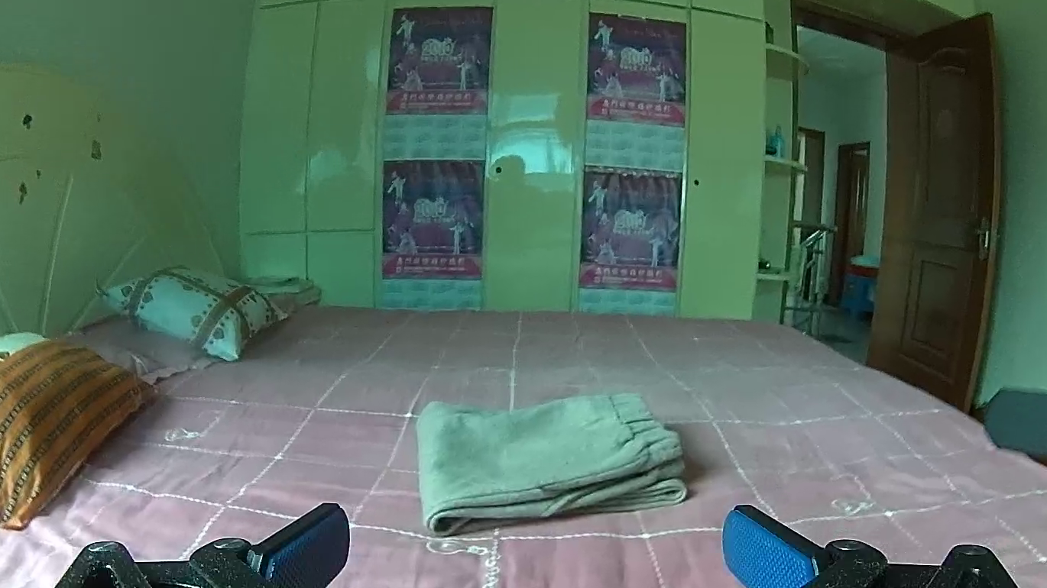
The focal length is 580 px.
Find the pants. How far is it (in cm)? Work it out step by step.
Pixel: (548, 460)
Opposite edges: (418, 472), (678, 436)
Apparent span = sqrt((678 - 418)^2 + (472 - 436)^2) = 262 px
True span ≈ 30.0 cm
Depth = focal length * true span / apparent span = 580 * 30.0 / 262 = 66.4 cm
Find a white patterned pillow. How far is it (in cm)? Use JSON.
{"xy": [194, 311], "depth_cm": 103.8}
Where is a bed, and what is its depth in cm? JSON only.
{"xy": [767, 395], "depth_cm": 96.1}
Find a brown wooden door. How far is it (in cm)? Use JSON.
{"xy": [935, 211], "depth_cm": 225.9}
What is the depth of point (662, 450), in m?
0.641
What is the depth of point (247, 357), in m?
1.066
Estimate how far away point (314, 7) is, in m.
1.755
